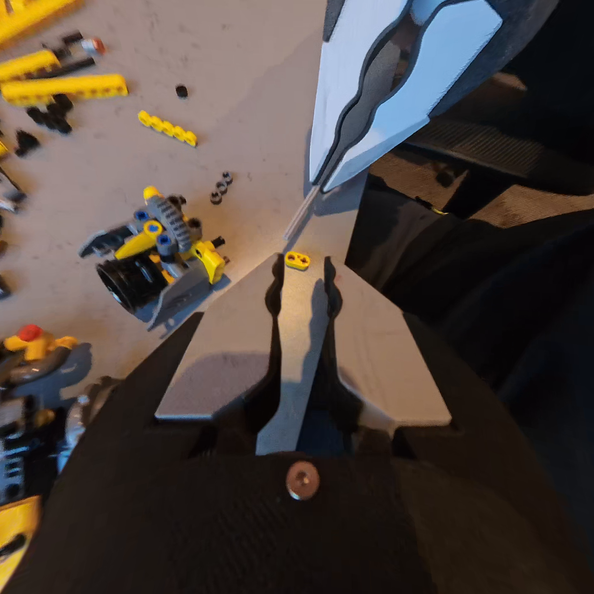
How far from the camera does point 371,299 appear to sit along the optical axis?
3.93 inches

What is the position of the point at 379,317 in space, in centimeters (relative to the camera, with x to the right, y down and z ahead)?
(2.7, 0.6, 9.1)

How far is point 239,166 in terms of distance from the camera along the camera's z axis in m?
0.19

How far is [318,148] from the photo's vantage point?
5.88 inches

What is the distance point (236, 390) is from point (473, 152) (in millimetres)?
294

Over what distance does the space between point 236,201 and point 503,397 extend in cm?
18.8

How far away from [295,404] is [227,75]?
23.3cm

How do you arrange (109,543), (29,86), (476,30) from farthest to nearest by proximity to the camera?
(29,86)
(476,30)
(109,543)

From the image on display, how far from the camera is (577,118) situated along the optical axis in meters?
0.25

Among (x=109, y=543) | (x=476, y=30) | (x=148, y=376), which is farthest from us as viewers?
(x=476, y=30)

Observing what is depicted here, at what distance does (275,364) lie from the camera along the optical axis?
0.254 ft

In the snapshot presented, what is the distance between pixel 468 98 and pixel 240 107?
21.6cm

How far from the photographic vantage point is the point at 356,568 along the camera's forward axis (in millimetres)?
42

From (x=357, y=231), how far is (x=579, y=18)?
213 mm

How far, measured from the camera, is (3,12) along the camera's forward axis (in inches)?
7.37

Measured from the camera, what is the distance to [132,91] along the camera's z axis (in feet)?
0.62

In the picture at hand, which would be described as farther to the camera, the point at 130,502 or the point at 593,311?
the point at 593,311

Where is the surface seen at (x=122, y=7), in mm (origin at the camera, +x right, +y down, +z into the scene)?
(-127, -213, 199)

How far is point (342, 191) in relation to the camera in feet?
0.63

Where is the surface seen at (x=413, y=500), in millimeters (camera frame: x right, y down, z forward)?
(20, 34, 49)

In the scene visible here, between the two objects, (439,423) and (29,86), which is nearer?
(439,423)

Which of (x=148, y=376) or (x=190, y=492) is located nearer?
(x=190, y=492)

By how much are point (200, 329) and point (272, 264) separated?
44mm
